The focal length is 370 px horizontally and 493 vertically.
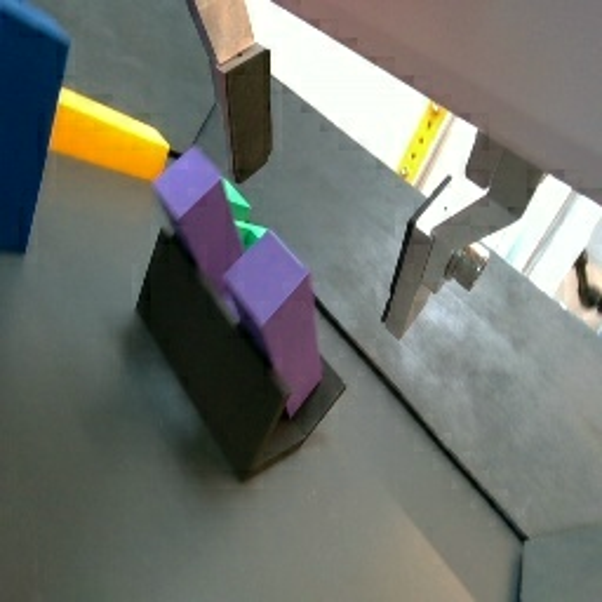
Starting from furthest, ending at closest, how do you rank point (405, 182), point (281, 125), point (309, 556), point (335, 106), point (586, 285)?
point (586, 285) > point (335, 106) > point (281, 125) > point (405, 182) > point (309, 556)

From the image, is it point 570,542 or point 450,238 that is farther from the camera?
point 570,542

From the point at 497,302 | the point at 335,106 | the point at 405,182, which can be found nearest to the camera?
the point at 497,302

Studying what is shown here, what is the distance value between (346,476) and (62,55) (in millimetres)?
251

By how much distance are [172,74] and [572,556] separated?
0.62 m

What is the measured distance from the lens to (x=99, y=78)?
44.8 centimetres

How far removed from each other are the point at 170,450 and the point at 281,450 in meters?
0.07

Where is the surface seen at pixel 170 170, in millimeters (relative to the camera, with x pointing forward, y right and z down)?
(208, -70, -57)

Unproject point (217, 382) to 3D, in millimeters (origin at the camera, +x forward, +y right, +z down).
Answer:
(206, -43, 33)

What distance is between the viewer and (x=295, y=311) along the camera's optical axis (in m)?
0.18

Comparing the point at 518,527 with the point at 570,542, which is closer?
the point at 570,542

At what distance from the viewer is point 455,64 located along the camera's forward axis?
68 mm

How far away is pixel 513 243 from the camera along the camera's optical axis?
497mm

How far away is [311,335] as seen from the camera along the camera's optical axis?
205 millimetres

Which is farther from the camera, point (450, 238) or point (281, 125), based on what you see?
point (281, 125)

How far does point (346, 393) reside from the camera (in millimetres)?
334

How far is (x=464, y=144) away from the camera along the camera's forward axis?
1.772ft

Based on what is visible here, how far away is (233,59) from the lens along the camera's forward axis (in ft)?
0.41

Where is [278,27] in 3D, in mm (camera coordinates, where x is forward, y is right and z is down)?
(676, -28, -384)

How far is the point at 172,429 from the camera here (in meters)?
0.20

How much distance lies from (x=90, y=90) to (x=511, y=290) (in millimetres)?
532

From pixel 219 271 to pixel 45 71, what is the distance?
0.396ft

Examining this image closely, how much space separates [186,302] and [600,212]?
1.681 ft
